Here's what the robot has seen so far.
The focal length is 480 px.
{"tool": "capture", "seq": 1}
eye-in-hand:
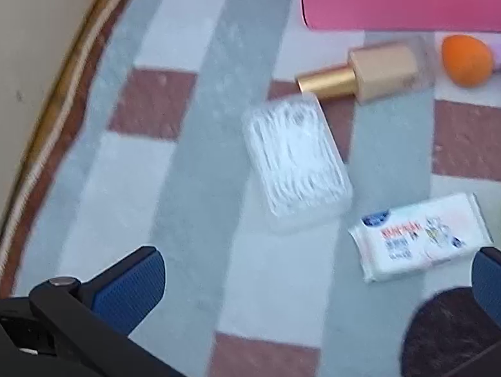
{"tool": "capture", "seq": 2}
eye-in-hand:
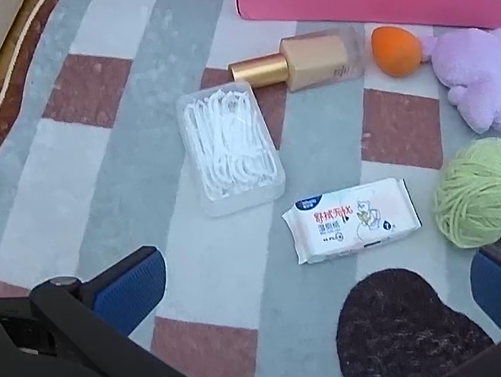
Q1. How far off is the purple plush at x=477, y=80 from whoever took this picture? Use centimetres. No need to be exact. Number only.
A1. 40

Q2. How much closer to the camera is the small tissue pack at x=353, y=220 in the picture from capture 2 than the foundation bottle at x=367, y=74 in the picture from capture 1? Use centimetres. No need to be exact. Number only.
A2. 6

